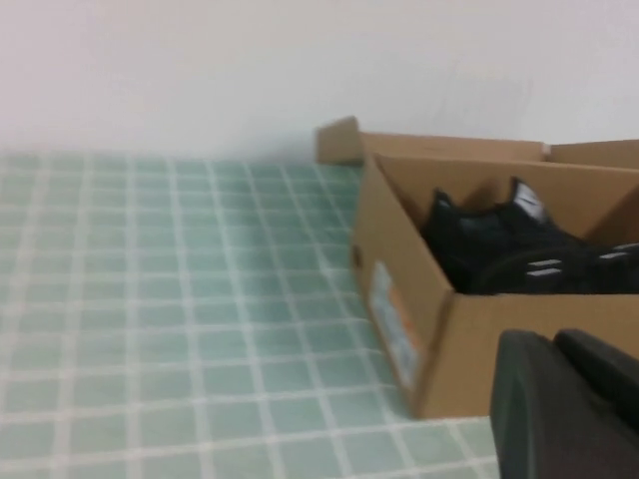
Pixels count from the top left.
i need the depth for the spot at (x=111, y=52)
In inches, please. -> 26.8
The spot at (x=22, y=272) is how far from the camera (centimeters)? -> 55.2
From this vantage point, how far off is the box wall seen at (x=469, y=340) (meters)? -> 0.422
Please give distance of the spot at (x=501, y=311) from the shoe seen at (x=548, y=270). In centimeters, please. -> 11.1
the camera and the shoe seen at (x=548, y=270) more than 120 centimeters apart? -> nope
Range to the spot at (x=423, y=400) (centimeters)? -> 45.0
